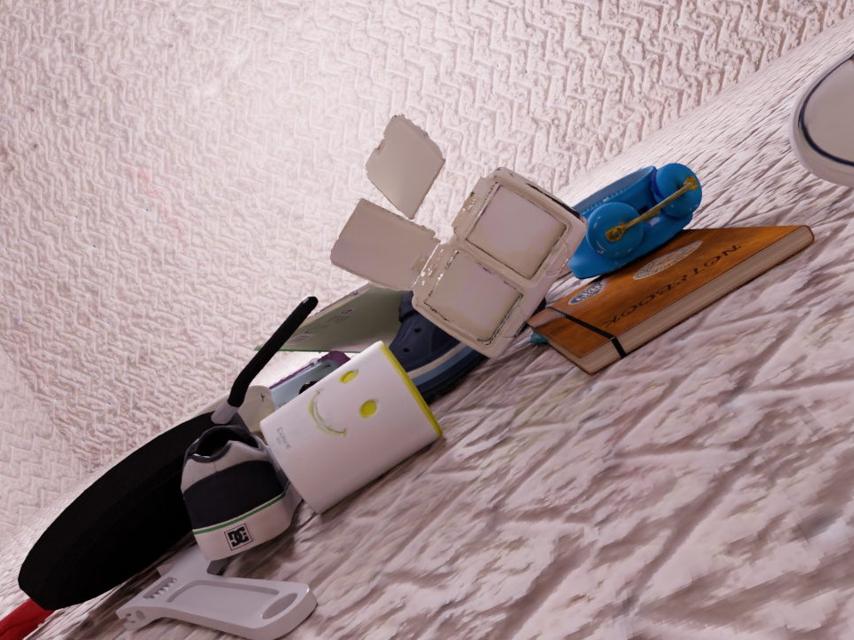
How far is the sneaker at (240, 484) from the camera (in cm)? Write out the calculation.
Edge pixels: (202, 434), (261, 544)
Physical size across the view ≈ 9.7 cm
Size in the image = sqrt((261 - 202)^2 + (544 - 434)^2) = 125 px
Focal length ≈ 820 px
Distance from the camera = focal length * physical size / size in the image = 820 * 9.7 / 125 = 63.6 cm
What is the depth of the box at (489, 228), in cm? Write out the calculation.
Edge pixels: (366, 163), (558, 277)
Physical size across the view ≈ 18.4 cm
Size in the image = sqrt((558 - 366)^2 + (277 - 163)^2) = 223 px
Distance from the camera = focal length * physical size / size in the image = 820 * 18.4 / 223 = 67.7 cm
